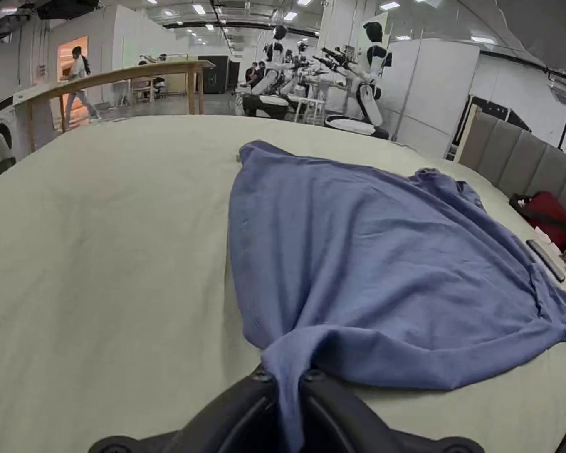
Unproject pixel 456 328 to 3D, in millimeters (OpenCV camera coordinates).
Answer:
(157, 86, 160)

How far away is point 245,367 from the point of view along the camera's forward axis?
0.409 feet

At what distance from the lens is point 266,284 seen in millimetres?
182

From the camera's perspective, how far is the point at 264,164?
38.4 cm

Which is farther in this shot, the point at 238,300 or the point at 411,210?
the point at 411,210

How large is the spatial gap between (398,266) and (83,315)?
289 millimetres

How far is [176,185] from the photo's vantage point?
31.6cm

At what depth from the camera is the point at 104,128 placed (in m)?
0.696

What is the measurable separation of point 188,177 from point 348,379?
33.6 cm

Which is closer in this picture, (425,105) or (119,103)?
(425,105)

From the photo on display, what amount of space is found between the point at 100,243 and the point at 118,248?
2.8 centimetres

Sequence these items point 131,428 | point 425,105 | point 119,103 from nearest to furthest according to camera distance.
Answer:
point 131,428, point 425,105, point 119,103

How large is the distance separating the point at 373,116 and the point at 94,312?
2.818 metres

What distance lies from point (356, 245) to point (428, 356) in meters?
0.141

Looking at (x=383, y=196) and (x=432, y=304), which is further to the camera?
(x=383, y=196)

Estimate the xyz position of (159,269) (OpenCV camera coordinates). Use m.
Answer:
(-0.106, 0.034, 0.181)

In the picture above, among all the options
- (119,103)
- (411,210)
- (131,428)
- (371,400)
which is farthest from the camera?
(119,103)

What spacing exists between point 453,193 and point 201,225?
0.477 meters

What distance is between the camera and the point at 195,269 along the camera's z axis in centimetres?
18.8

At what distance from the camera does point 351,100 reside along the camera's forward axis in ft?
13.502

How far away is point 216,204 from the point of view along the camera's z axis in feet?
0.928

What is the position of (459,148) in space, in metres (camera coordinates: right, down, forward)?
(1.017, -0.492, 1.090)

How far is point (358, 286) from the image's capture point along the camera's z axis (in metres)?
0.195
